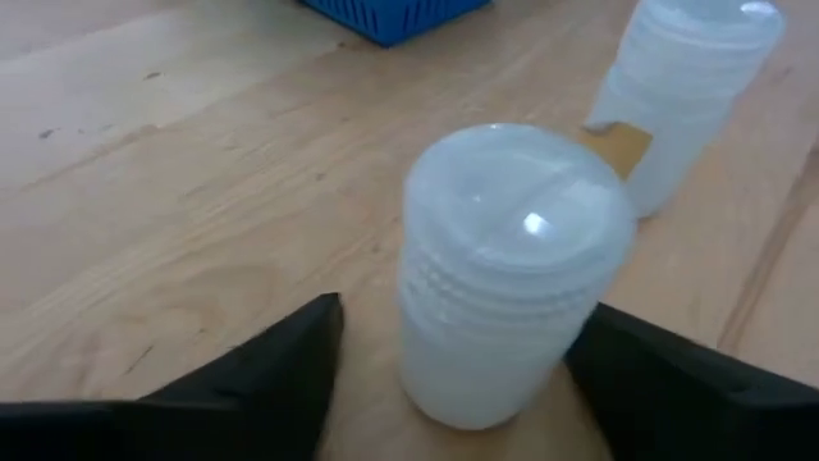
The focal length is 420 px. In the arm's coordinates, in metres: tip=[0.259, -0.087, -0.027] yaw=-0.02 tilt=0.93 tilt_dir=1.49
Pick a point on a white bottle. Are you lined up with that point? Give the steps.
White bottle: pixel (512, 275)
Where the gripper would land if lowered vertically: (451, 307)
Gap right in the image ~ 0.000 m
Gap up in the image ~ -0.017 m (measured in the arm's xy plane; from this camera angle, the point appears above the landing spot)
Image right, in the arm's axes = (cos(yaw), sin(yaw)) = (cos(-0.02), sin(-0.02)) = (1.000, -0.020)
Image up, in the arm's axes = (-sin(yaw), cos(yaw)) = (0.020, 1.000)
Move = gap right * image right + gap up * image up = 0.000 * (1.000, -0.020) + (-0.017) * (0.020, 1.000) = (0.000, -0.017) m
New position = tip + move = (0.259, -0.087) + (0.000, -0.017) = (0.259, -0.104) m
Distance to move = sqrt(0.000**2 + (-0.017)**2) = 0.017 m
Lined up (within 0.02 m)? 0.017 < 0.02, so yes
